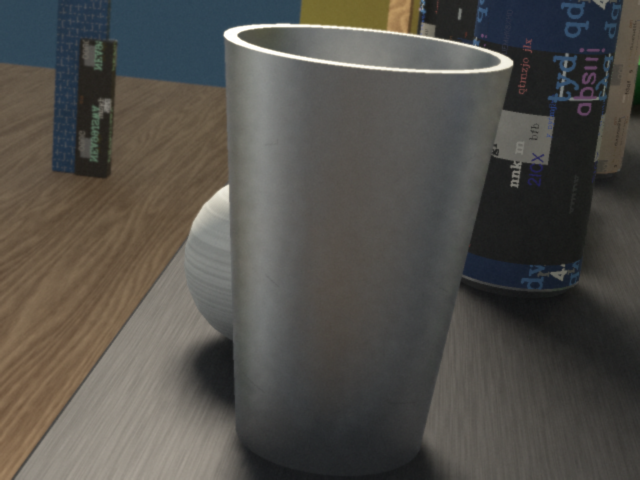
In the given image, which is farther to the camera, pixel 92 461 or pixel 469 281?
pixel 469 281

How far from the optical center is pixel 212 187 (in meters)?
3.66

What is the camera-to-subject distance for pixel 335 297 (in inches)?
12.49

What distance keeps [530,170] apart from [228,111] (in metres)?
0.18

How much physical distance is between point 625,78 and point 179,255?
304mm

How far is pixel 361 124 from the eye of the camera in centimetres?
30.0

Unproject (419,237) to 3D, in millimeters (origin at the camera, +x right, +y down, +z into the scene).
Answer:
(24, -1, 315)

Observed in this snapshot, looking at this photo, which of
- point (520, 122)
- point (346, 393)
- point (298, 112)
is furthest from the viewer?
point (520, 122)

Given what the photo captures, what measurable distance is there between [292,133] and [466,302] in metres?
0.19

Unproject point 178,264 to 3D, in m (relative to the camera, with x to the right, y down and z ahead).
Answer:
(-0.054, 0.009, 0.494)

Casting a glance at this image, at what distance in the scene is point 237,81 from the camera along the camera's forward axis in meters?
0.32

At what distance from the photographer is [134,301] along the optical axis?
2689mm

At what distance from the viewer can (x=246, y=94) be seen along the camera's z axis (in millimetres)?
314

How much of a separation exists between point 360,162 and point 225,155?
378.4 centimetres

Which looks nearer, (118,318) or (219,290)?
(219,290)

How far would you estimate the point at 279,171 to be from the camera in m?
0.31

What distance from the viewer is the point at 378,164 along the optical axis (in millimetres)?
304
